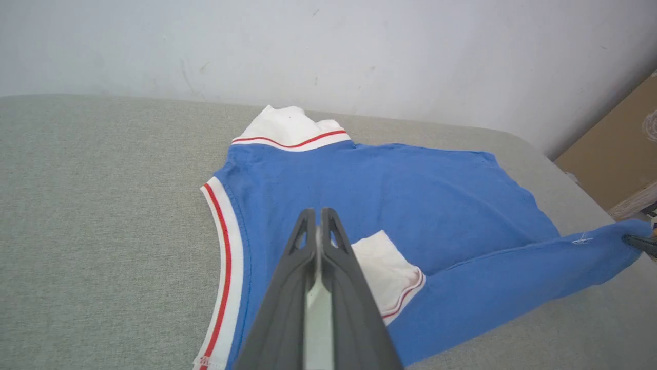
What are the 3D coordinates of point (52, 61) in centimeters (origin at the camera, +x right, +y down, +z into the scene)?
(-49.9, -24.7, 42.1)

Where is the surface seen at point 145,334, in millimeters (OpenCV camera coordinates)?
(-133, 100, 178)

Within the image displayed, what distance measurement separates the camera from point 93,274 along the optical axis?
192mm

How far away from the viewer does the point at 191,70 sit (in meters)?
0.492

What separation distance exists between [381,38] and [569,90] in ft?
2.229

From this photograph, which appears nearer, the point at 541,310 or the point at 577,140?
the point at 541,310

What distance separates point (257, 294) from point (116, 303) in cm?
10.5

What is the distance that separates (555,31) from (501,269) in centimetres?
68.9

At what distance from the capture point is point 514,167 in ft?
1.658

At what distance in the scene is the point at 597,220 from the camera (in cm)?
48.3

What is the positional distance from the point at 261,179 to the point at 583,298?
1.513ft

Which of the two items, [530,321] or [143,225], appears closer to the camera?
[143,225]

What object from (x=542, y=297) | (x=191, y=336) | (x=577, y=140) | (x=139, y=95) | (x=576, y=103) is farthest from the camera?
(x=577, y=140)

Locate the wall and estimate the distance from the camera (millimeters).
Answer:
[307,41], 496 millimeters

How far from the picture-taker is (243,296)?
0.672 feet

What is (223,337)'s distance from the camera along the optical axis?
7.35 inches

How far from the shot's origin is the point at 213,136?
33.4cm

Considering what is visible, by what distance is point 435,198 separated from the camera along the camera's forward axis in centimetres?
34.9
